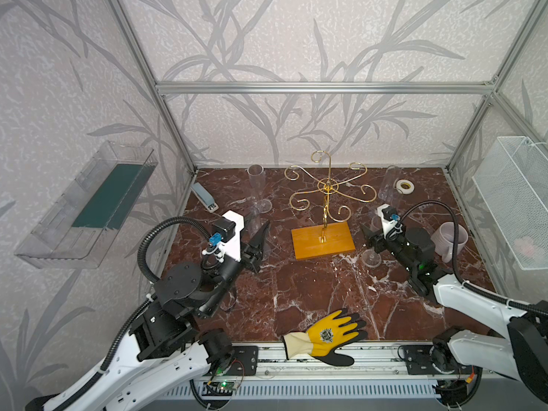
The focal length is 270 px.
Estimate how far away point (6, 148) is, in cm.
51.1
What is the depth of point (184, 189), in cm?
122.2
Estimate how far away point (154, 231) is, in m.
0.364
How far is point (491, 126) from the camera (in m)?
1.019
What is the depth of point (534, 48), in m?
0.825
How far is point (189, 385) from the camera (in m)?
0.709
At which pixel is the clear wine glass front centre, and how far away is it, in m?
(387, 193), 1.001 m
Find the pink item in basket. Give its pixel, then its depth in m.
(523, 246), 0.753 m
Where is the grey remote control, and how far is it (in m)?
(207, 201), 1.060 m
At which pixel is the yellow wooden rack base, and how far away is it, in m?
(309, 242), 0.977 m
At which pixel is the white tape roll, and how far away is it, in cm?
(408, 191), 115.1 cm
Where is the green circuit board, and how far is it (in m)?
(229, 385), 0.714 m
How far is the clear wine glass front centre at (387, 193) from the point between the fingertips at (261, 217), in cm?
57.6
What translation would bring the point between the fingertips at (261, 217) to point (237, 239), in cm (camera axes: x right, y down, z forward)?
-2.1, 2.7, -10.6
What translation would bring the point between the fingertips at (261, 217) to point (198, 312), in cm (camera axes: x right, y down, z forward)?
-9.1, 15.6, -10.4
